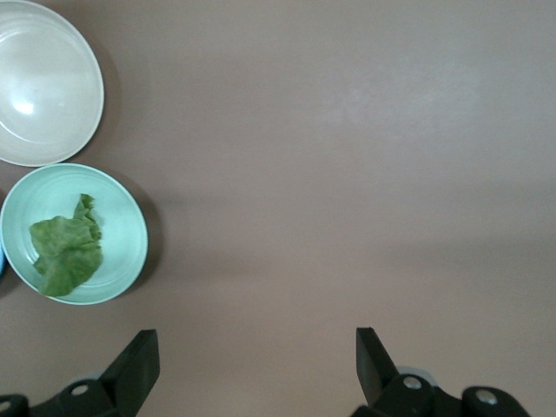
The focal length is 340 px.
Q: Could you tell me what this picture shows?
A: It shows a plain greyish-brown surface with a whitish round dish and a pale turquoise plate holding a green leaf on the left, and two black gripper fingers along the bottom edge.
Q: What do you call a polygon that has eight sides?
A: A polygon with eight sides is called an octagon.
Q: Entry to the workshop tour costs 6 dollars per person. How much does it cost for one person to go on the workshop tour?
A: It costs 6 dollars per person.
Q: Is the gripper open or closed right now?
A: The gripper is open, with its two black fingers well apart.
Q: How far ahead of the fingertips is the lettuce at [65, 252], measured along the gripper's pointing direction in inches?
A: That'd be 11.3 in.
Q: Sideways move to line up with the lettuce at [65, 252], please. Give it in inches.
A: About 10.9 in left.
